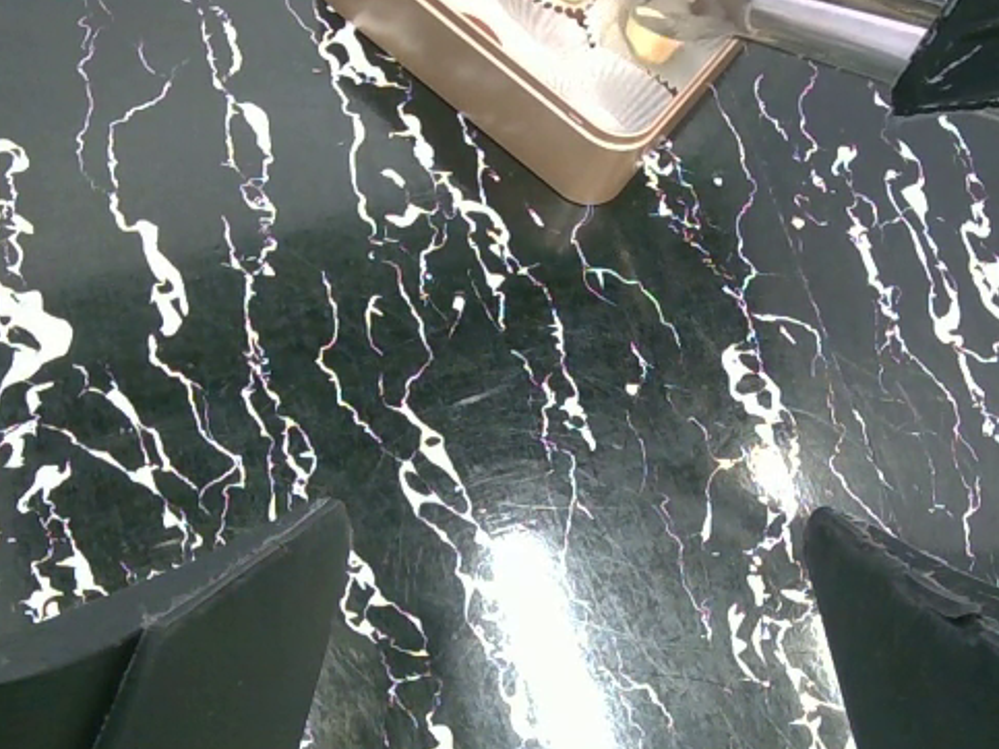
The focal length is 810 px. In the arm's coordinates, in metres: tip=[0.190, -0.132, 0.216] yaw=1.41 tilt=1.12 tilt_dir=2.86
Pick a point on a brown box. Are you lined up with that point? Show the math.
Brown box: pixel (588, 162)
Where the gripper would land if lowered vertically: (458, 581)
Error right in the image ≈ 0.045 m
Error up in the image ≈ 0.185 m
Image right, in the arm's axes = (cos(yaw), sin(yaw)) = (cos(1.41), sin(1.41)) = (0.160, 0.987)
Image up, in the arm's axes = (-sin(yaw), cos(yaw)) = (-0.987, 0.160)
Move = error right * image right + error up * image up = 0.045 * (0.160, 0.987) + 0.185 * (-0.987, 0.160) = (-0.175, 0.074) m
Target = tip + move = (0.190, -0.132) + (-0.175, 0.074) = (0.015, -0.058) m
Distance to move = sqrt((-0.175)^2 + 0.074^2) = 0.190 m
Lined up (within 0.02 m)? 0.190 >= 0.02, so no
